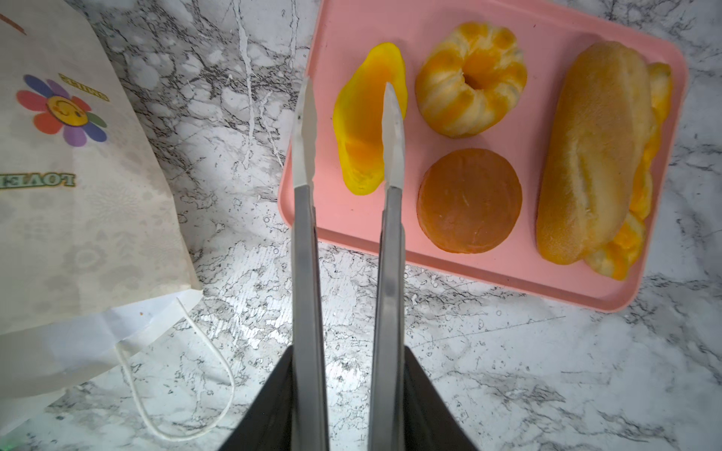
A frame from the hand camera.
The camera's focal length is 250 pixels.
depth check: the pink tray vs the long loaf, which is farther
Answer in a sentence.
The pink tray sits farther back.

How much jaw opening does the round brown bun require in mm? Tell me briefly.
89 millimetres

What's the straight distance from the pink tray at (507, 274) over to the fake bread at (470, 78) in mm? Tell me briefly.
Just about 186 millimetres.

